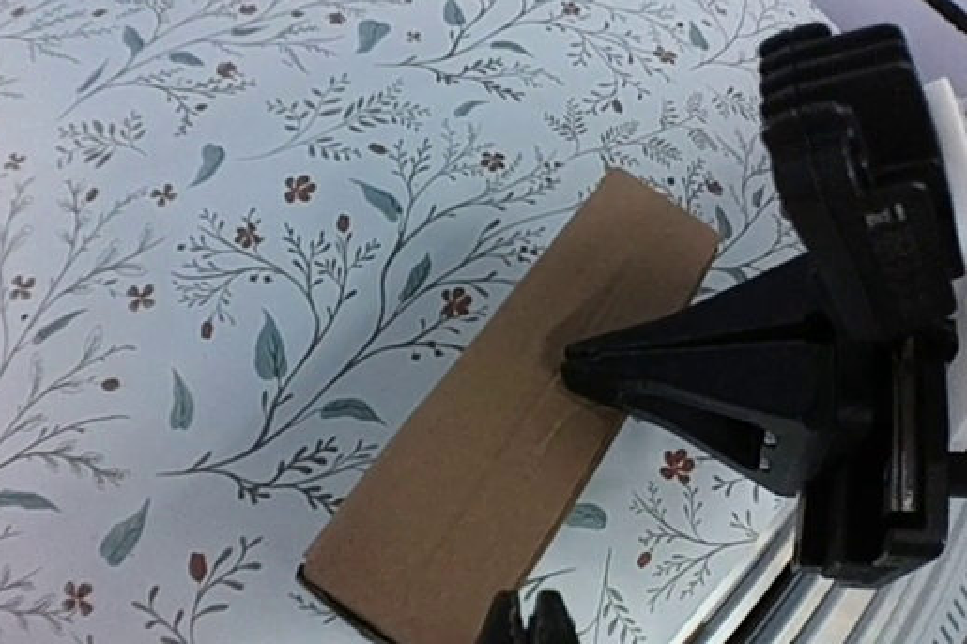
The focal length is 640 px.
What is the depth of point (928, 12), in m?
0.515
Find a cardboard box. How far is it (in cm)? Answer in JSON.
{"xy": [445, 524], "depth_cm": 16.1}
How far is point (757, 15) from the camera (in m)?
0.511
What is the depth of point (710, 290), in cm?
34.9
